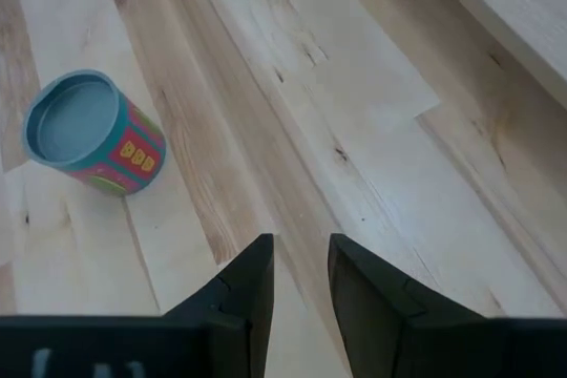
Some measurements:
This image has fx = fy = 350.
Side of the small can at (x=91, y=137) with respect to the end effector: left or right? left
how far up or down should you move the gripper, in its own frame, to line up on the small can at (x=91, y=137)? up by 1.5 centimetres
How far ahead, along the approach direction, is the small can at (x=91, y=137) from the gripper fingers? about 10.4 centimetres
